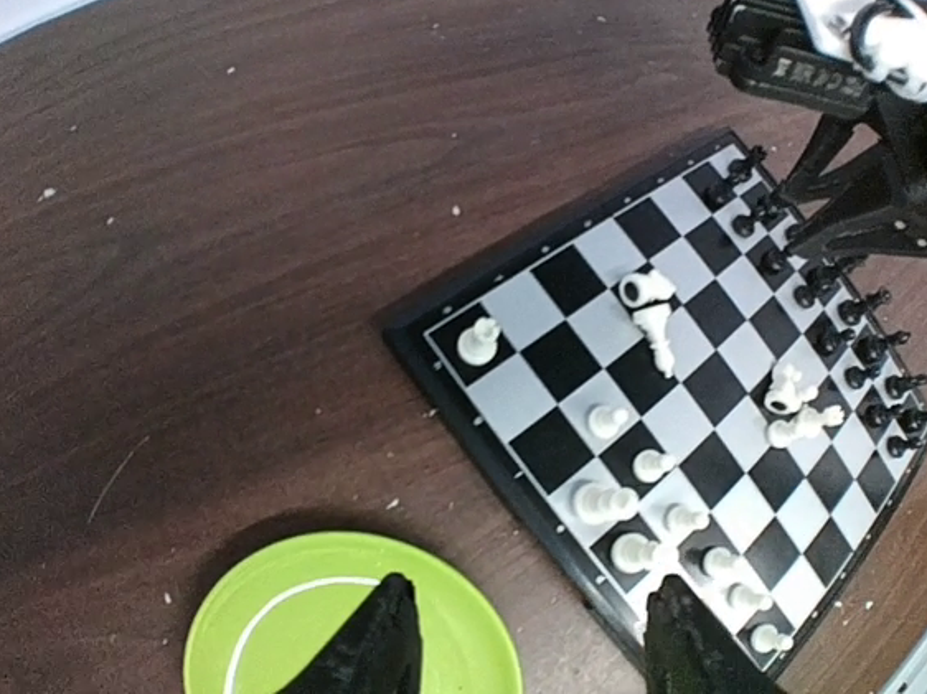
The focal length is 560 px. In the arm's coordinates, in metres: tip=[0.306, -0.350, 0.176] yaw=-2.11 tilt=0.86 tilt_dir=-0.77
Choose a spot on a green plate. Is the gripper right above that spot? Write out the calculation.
Green plate: at (272, 612)
Spot straight below the gripper: (444, 564)
Gap right in the picture: about -0.076 m
Gap up in the picture: about -0.030 m
Picture right, in the arm's axes = (cos(yaw), sin(yaw)) = (cos(-2.11), sin(-2.11)) = (-0.513, -0.858)
Picture up, in the arm's axes = (-sin(yaw), cos(yaw)) = (0.858, -0.513)
Move = gap right * picture right + gap up * picture up = -0.076 * (-0.513, -0.858) + (-0.030) * (0.858, -0.513) = (0.013, 0.081) m
Goal = tip + move = (0.306, -0.350) + (0.013, 0.081) = (0.319, -0.269) m
Distance to move = sqrt(0.013^2 + 0.081^2) = 0.082 m
Lined up (within 0.02 m)? 0.082 >= 0.02, so no
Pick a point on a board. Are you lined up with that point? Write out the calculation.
Board: at (804, 508)
Spot straight below the gripper: (444, 564)
Gap right in the picture: about 0.202 m
Gap up in the picture: about 0.021 m
Picture right, in the arm's axes = (cos(yaw), sin(yaw)) = (cos(-2.11), sin(-2.11)) = (-0.513, -0.858)
Picture up, in the arm's axes = (-sin(yaw), cos(yaw)) = (0.858, -0.513)
Move = gap right * picture right + gap up * picture up = 0.202 * (-0.513, -0.858) + 0.021 * (0.858, -0.513) = (-0.086, -0.184) m
Goal = tip + move = (0.306, -0.350) + (-0.086, -0.184) = (0.220, -0.534) m
Distance to move = sqrt((-0.086)^2 + (-0.184)^2) = 0.203 m
Lined up (within 0.02 m)? 0.203 >= 0.02, so no
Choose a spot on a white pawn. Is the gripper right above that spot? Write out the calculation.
White pawn: at (477, 343)
Spot straight below the gripper: (444, 564)
Gap right in the picture: about 0.007 m
Gap up in the picture: about 0.097 m
Picture right, in the arm's axes = (cos(yaw), sin(yaw)) = (cos(-2.11), sin(-2.11)) = (-0.513, -0.858)
Picture up, in the arm's axes = (-sin(yaw), cos(yaw)) = (0.858, -0.513)
Move = gap right * picture right + gap up * picture up = 0.007 * (-0.513, -0.858) + 0.097 * (0.858, -0.513) = (0.080, -0.056) m
Goal = tip + move = (0.306, -0.350) + (0.080, -0.056) = (0.386, -0.406) m
Distance to move = sqrt(0.080^2 + (-0.056)^2) = 0.098 m
Lined up (within 0.02 m)? 0.098 >= 0.02, so no
